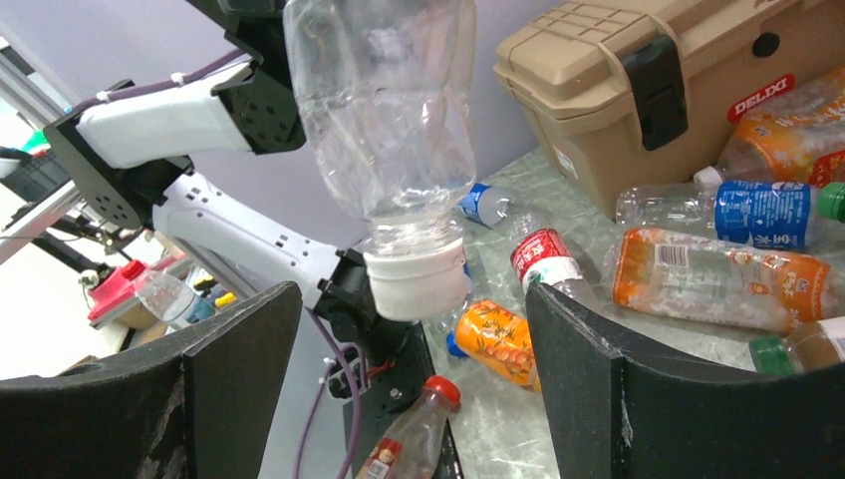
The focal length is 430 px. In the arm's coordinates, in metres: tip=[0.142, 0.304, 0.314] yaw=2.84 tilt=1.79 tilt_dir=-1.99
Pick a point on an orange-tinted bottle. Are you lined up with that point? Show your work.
Orange-tinted bottle: pixel (811, 349)
Spot straight below the gripper: below the picture
Gap right in the picture ~ 0.178 m
Gap up in the picture ~ 0.092 m
Picture right, in the arm's axes = (cos(yaw), sin(yaw)) = (cos(2.84), sin(2.84)) = (-0.955, 0.297)
Picture up, in the arm's axes = (-sin(yaw), cos(yaw)) = (-0.297, -0.955)
Move = gap right * picture right + gap up * picture up = 0.178 * (-0.955, 0.297) + 0.092 * (-0.297, -0.955) = (-0.197, -0.035) m
New position = tip + move = (0.142, 0.304) + (-0.197, -0.035) = (-0.055, 0.269) m
Length of the move = sqrt((-0.197)**2 + (-0.035)**2) = 0.200 m
Lined up (within 0.02 m)? 0.200 >= 0.02, so no
